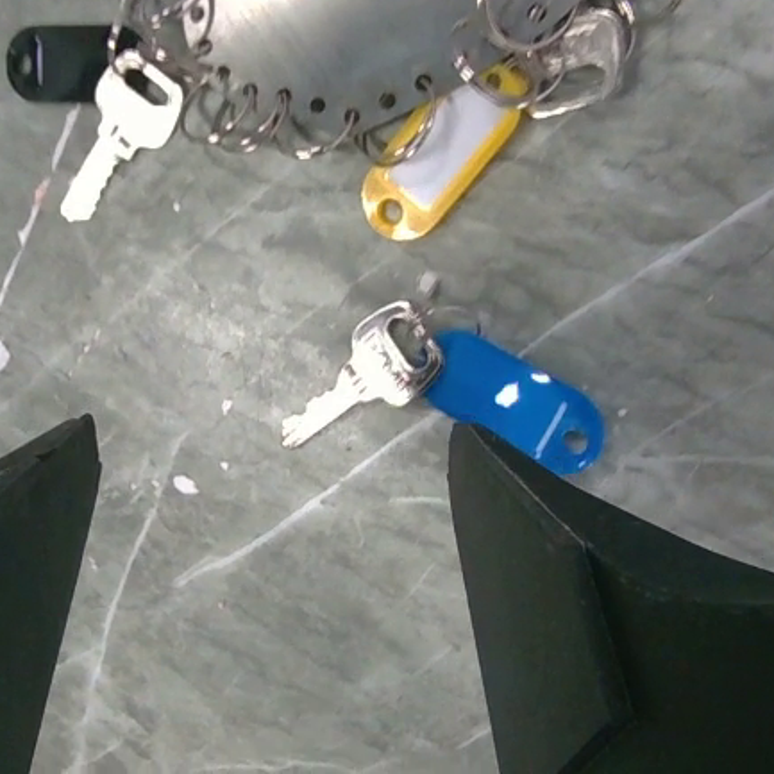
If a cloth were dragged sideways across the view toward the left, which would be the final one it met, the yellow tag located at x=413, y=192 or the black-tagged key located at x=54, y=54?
the black-tagged key
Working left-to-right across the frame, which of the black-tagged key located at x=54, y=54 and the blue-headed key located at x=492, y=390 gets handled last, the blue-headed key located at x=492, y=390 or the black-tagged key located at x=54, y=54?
the blue-headed key
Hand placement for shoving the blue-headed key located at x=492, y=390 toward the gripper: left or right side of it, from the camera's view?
right
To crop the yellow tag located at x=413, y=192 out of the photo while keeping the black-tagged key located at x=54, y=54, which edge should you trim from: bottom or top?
bottom
